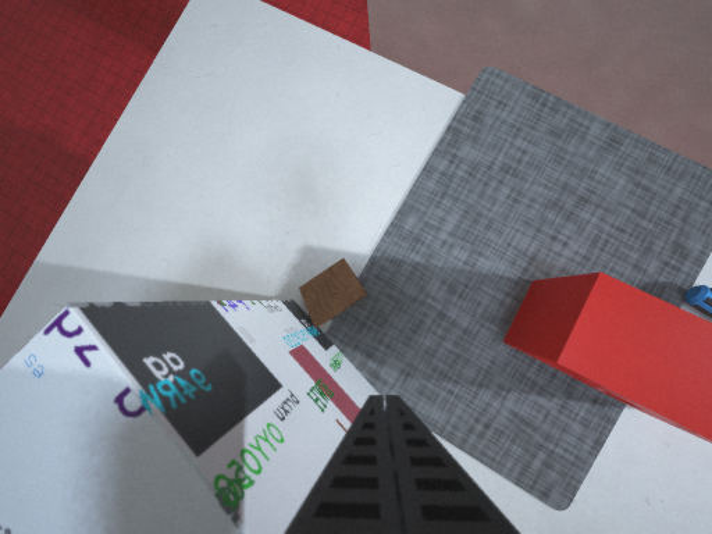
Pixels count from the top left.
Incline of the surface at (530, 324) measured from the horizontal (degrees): 90°
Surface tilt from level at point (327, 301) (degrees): 38°
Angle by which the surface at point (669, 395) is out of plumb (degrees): 90°
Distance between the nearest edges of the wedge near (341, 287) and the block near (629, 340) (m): 0.132 m
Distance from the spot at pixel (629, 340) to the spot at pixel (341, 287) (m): 0.213 m
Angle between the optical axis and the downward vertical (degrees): 8°
